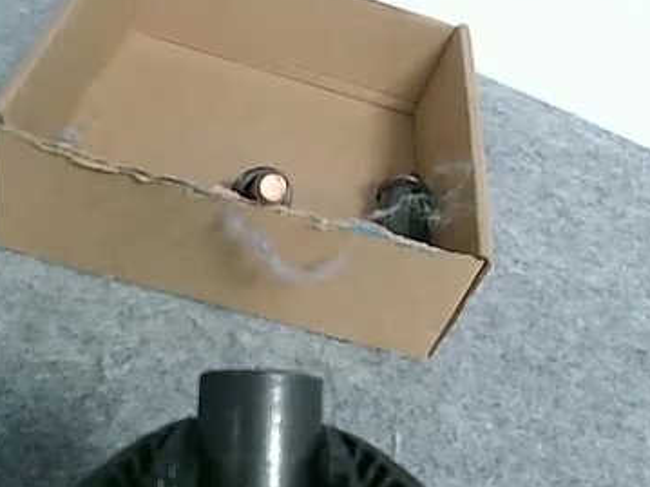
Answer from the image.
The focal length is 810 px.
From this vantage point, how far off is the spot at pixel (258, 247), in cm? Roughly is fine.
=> About 24 centimeters.
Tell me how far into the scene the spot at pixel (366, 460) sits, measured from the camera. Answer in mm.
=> 119 millimeters.
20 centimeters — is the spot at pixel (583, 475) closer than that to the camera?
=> Nope.
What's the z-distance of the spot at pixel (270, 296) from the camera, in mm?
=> Somewhere near 260 millimeters.
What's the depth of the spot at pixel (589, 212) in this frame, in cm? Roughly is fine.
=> 38 centimeters or so.
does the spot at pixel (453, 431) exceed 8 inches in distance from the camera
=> Yep.
